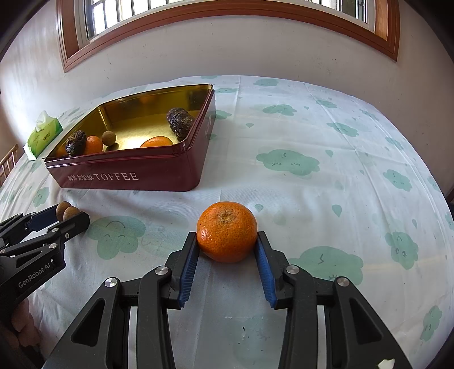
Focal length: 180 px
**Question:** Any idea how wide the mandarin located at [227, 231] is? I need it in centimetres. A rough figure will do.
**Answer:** Roughly 4 centimeters

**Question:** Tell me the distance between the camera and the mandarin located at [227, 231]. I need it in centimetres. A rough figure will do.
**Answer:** Roughly 10 centimeters

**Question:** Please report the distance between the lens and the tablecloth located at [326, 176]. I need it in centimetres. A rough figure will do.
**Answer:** Roughly 17 centimeters

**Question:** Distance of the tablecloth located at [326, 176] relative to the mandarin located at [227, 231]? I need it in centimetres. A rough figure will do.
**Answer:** Roughly 14 centimeters

